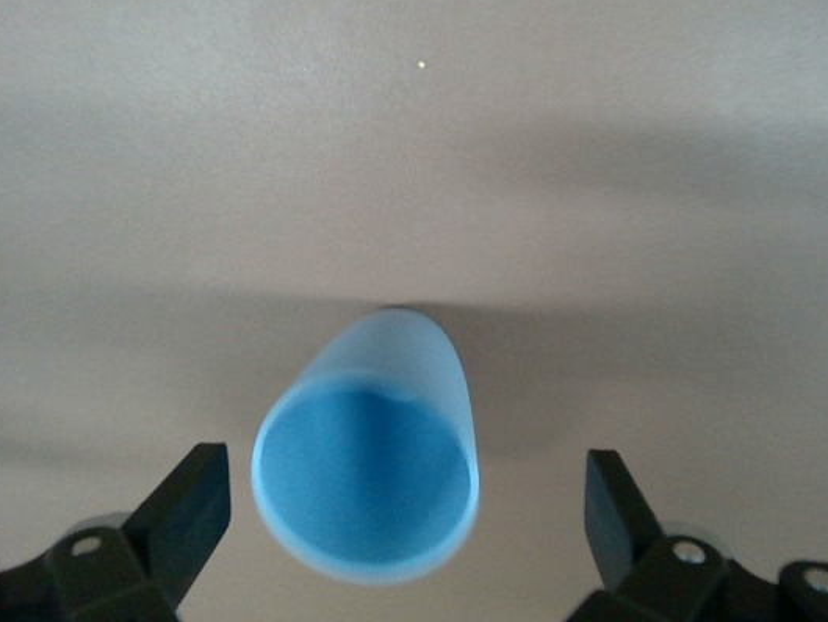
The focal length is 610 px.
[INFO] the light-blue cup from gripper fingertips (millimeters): 109
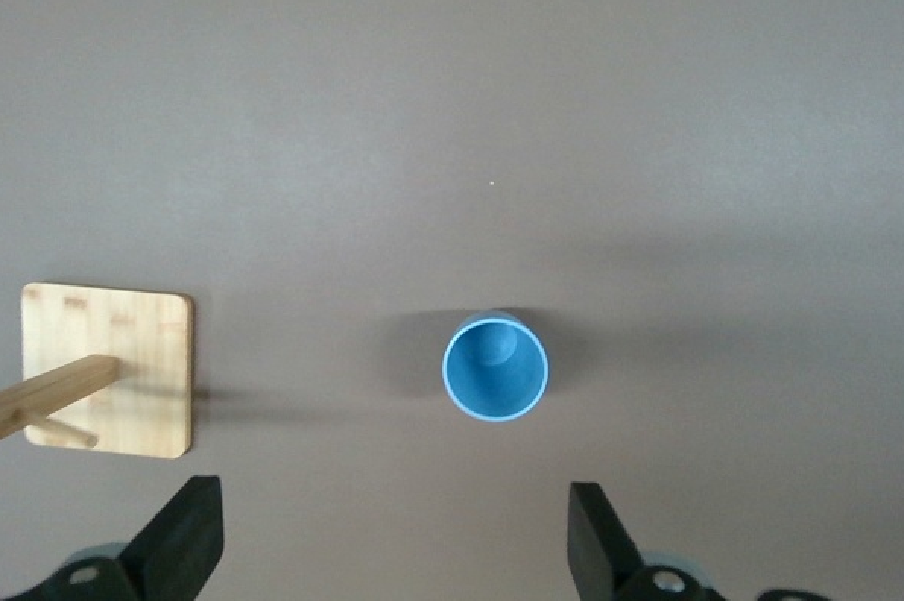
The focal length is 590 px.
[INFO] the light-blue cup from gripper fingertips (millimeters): 386
